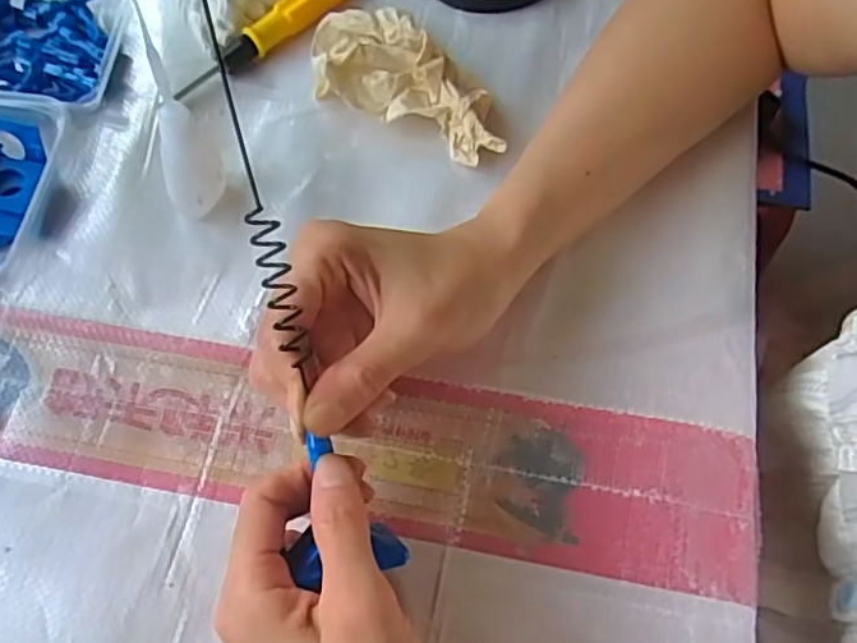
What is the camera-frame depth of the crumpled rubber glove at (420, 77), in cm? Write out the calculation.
Edges: (310, 49), (505, 140)
Real size across the line of sight ~ 11.7 cm
Apparent size = sqrt((505 - 310)**2 + (140 - 49)**2) = 215 px
Focal length ~ 720 px
Distance from the camera = focal length * real size / apparent size = 720 * 11.7 / 215 = 39.2 cm
